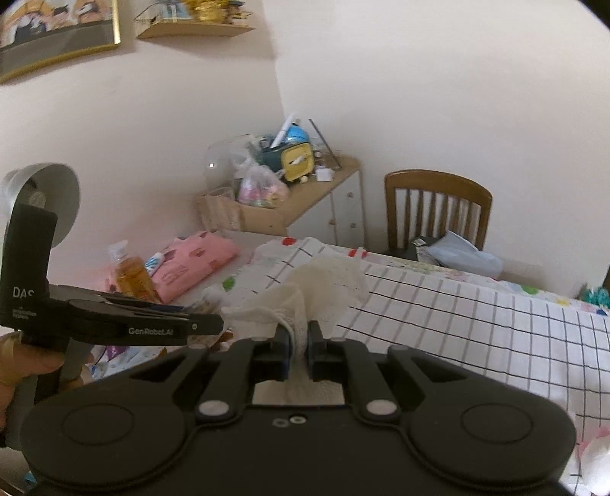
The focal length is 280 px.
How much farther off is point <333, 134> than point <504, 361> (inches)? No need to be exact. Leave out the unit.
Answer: 33
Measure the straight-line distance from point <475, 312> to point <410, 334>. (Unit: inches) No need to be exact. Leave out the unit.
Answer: 5
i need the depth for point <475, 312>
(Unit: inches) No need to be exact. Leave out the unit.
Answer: 16
